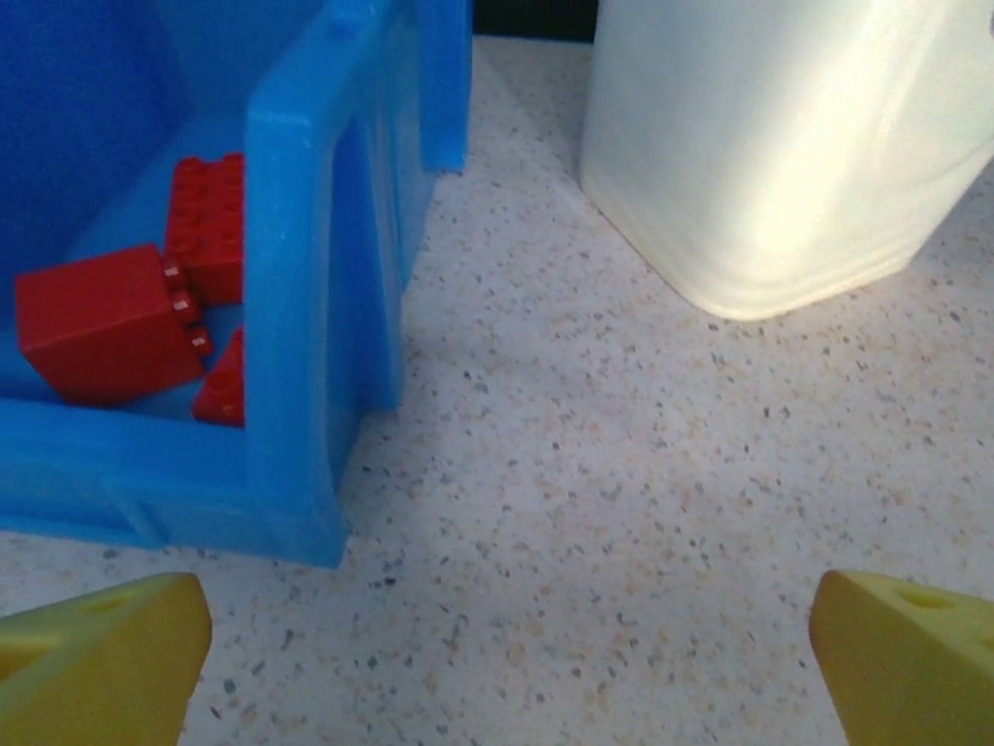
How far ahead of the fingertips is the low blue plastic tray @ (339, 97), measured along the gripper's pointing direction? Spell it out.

four centimetres

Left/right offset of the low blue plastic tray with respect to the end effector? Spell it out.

three centimetres left

